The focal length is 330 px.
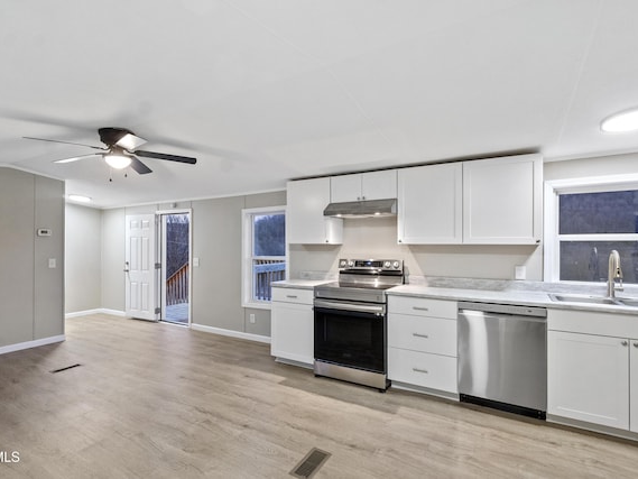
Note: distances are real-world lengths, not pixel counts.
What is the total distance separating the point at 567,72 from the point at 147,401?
12.8ft

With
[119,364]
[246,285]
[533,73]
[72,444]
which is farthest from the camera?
[246,285]

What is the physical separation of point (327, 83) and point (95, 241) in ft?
22.3

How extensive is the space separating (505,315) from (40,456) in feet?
11.6

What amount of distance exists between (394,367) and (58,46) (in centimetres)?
336

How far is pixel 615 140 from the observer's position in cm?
268

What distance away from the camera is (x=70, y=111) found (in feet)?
7.82

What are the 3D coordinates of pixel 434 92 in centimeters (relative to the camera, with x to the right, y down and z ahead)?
(70, -89, 201)

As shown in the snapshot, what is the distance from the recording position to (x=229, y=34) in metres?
1.51

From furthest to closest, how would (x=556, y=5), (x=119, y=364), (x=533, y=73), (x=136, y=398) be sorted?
(x=119, y=364), (x=136, y=398), (x=533, y=73), (x=556, y=5)

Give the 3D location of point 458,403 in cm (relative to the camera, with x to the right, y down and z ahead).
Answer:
(124, 146, 293)

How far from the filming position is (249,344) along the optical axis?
15.5 feet

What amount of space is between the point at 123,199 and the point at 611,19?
6.62m

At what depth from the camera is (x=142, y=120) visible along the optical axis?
2.54 meters

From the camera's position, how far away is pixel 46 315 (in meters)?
4.77

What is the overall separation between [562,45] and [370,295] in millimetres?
2366

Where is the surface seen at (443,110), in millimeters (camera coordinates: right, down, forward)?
(846, -875, 2245)

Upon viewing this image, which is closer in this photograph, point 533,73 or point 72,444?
point 533,73

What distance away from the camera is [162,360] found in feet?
13.3

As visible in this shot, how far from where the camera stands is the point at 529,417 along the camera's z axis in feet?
8.74

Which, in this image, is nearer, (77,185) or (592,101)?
(592,101)

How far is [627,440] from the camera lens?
2.37 meters

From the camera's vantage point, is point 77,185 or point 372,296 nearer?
point 372,296
